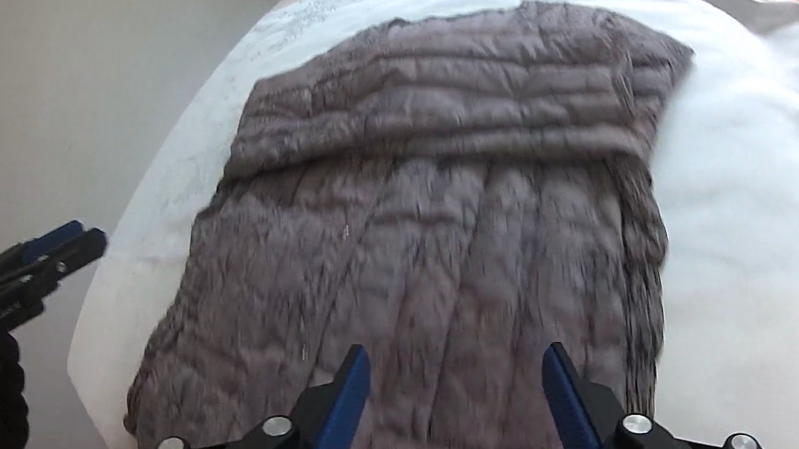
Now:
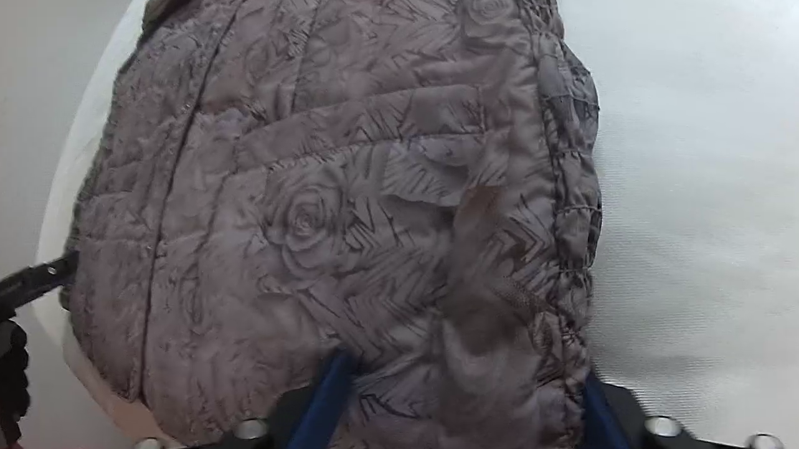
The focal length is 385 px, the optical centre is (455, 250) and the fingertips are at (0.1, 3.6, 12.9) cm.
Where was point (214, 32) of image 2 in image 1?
[326, 274]
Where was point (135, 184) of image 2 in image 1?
[238, 397]
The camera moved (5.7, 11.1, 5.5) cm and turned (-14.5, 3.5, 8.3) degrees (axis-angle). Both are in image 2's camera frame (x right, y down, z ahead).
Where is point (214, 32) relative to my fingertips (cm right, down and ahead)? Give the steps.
Match in image 1: (326, 274)
Lens distortion: too large to triangulate
Depth by eye: about 19.4 cm
Right of the camera: about -16.6 cm
Down from the camera: about -15.0 cm
From the fingertips = (right, down, depth) - fingertips = (-16.6, -15.0, 19.4) - (0.1, 3.6, 12.9) = (-16.7, -18.6, 6.5) cm
Between the fingers? no
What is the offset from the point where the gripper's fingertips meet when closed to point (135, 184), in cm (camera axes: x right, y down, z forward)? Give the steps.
Match in image 1: (238, 397)
Lens distortion: too large to triangulate
Depth by eye: about 19.1 cm
Right of the camera: about -21.7 cm
Down from the camera: about -4.5 cm
From the fingertips = (right, down, depth) - fingertips = (-21.7, -4.5, 19.1) - (0.1, 3.6, 12.9) = (-21.8, -8.1, 6.2) cm
Between the fingers? no
